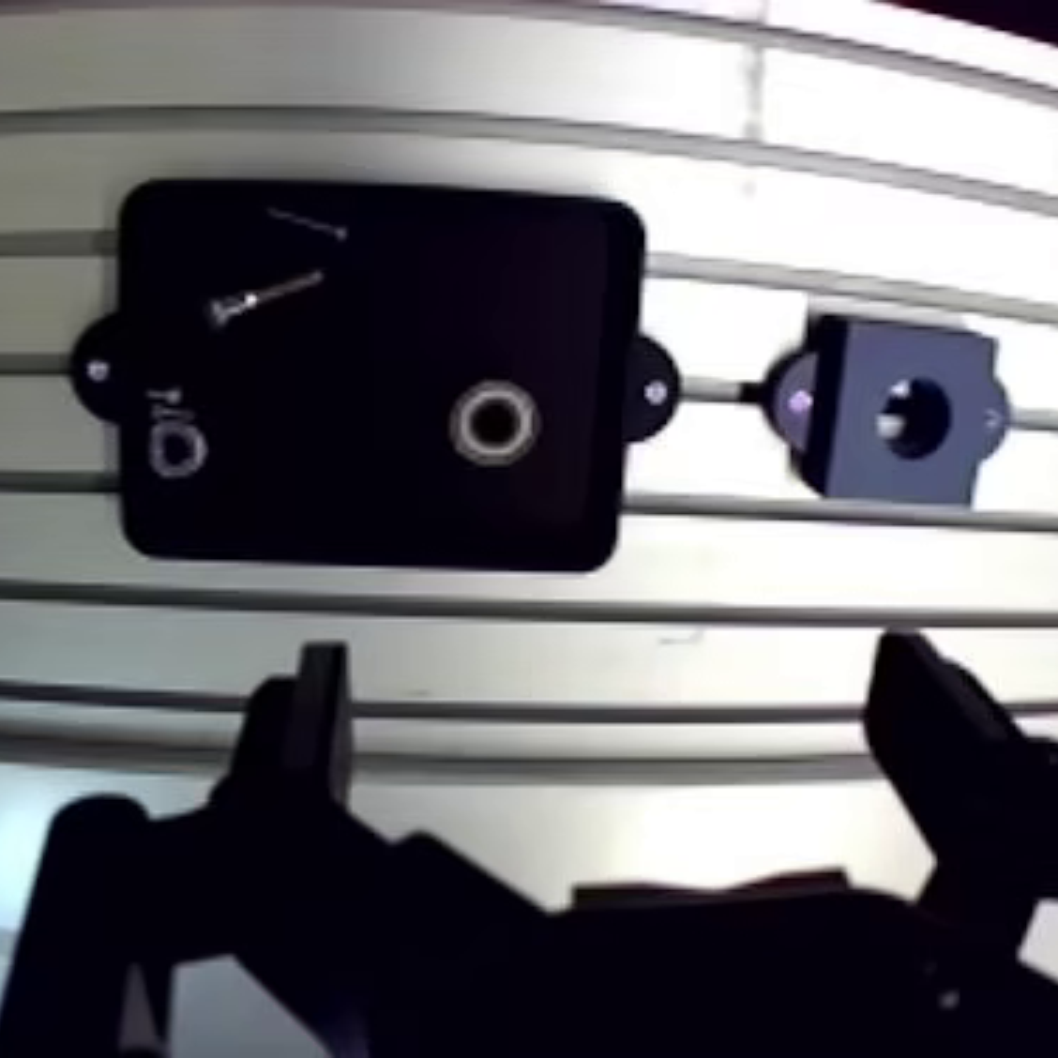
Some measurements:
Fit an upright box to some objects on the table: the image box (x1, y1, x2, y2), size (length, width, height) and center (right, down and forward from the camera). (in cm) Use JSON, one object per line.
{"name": "black block with hole", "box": [763, 315, 1010, 506], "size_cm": [10.8, 7.4, 2.6], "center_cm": [15.4, -5.2, 44.3]}

